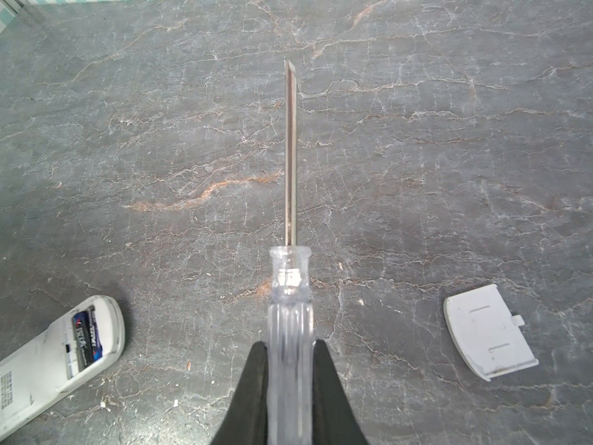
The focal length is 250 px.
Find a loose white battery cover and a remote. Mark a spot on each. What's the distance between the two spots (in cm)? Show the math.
Loose white battery cover: at (488, 333), depth ≈ 17.0 cm
Remote: at (25, 376), depth ≈ 20.9 cm
Difference in the image plane ≈ 35.6 cm
Depth difference = 20.9 − 17.0 = 3.9 cm
Distance = √(difference in the image plane² + depth difference²) = √(35.6² + 3.9²) = 35.8 cm
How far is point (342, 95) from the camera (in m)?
0.272
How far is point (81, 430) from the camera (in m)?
0.200
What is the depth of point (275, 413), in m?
0.066
